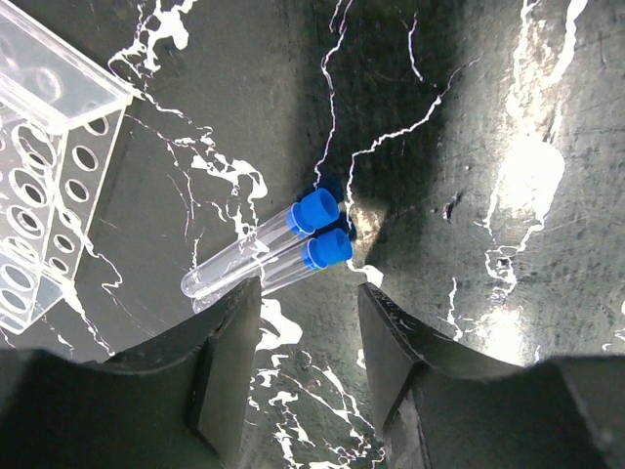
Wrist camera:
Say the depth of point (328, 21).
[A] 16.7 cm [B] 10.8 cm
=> [B] 10.8 cm
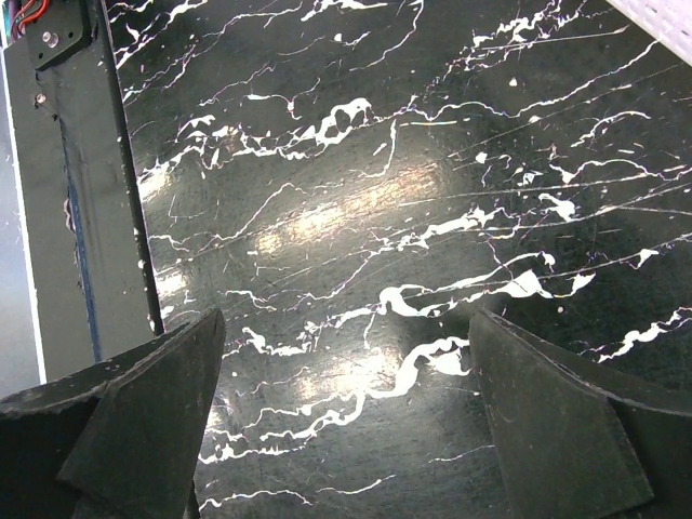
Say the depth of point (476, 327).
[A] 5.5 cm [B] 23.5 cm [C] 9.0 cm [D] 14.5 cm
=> [D] 14.5 cm
